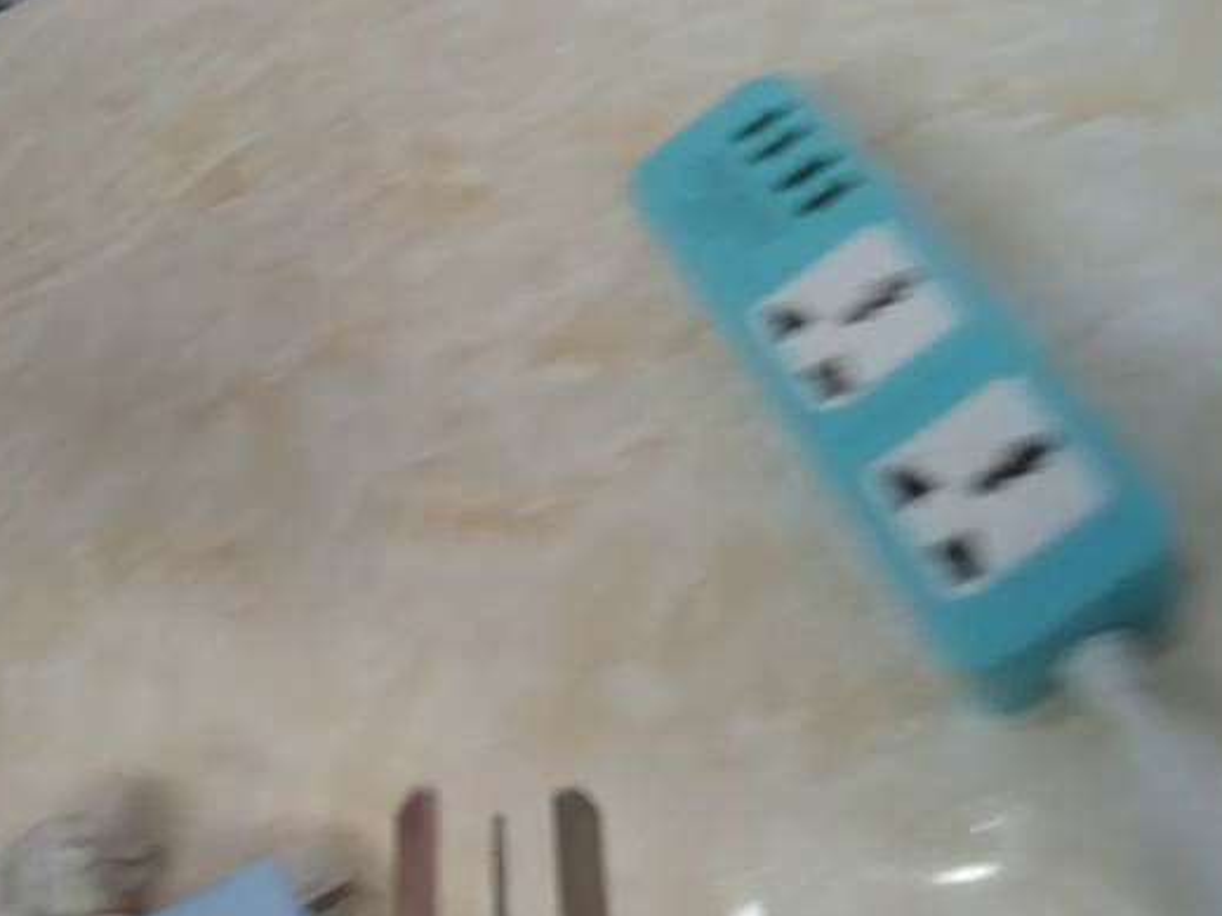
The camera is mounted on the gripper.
Let's figure out how wide the teal power strip at pixel <1013, 523> is. [cm]
=> 4.9 cm.
What's the distance from my viewpoint to the teal power strip at pixel <1013, 523> (cm)?
=> 20.8 cm.
